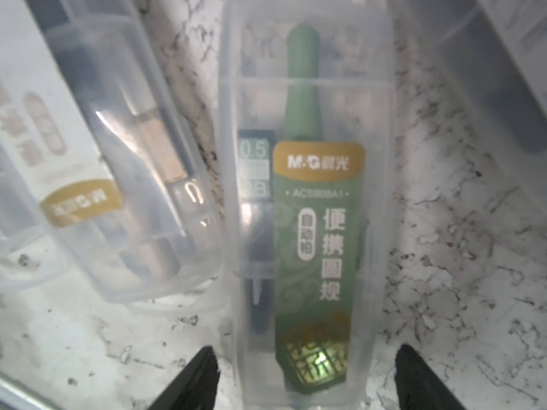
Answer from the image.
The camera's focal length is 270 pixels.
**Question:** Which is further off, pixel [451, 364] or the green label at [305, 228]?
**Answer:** pixel [451, 364]

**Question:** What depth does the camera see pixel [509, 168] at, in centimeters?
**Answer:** 7.7

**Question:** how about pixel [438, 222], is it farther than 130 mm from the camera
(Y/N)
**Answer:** N

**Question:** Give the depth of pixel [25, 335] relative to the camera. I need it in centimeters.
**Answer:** 11.2

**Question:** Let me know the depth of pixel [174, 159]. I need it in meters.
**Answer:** 0.080

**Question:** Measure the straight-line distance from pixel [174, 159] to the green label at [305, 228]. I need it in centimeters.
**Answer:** 4.1

